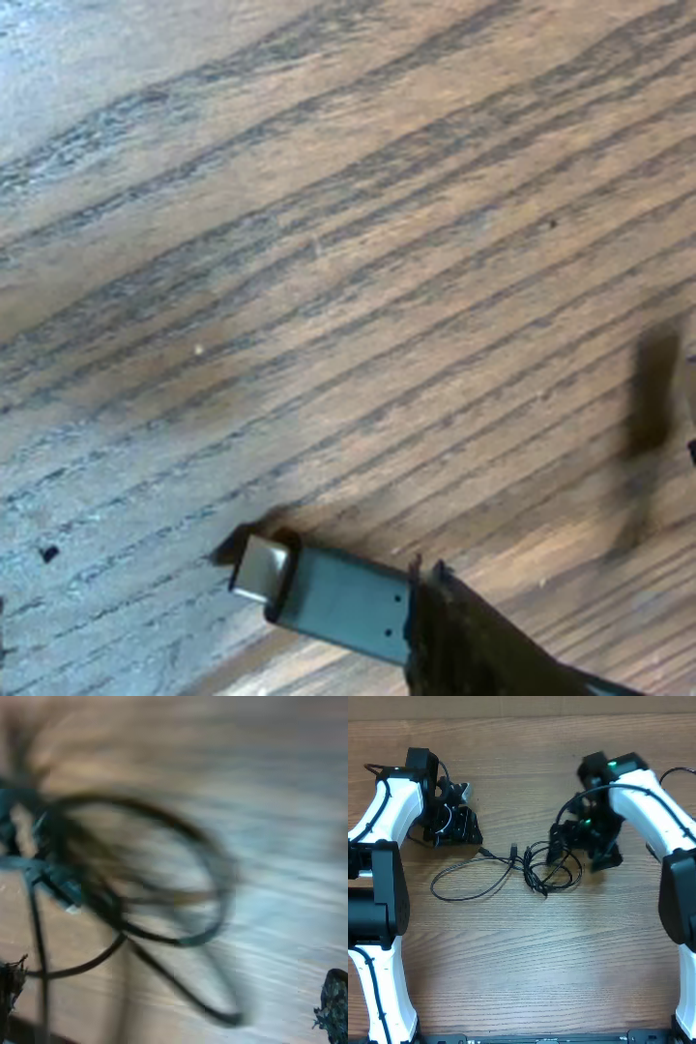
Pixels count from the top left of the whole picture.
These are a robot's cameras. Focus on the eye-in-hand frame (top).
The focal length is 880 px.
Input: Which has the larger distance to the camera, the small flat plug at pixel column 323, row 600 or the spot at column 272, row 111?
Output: The small flat plug at pixel column 323, row 600.
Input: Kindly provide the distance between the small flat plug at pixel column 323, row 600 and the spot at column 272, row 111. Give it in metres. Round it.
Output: 0.07 m.
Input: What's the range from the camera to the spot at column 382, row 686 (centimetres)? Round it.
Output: 15 cm.
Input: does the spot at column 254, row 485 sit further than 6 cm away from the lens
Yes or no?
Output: Yes.
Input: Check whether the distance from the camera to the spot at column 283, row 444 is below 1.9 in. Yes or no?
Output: No.
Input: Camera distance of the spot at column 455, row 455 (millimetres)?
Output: 135 mm.
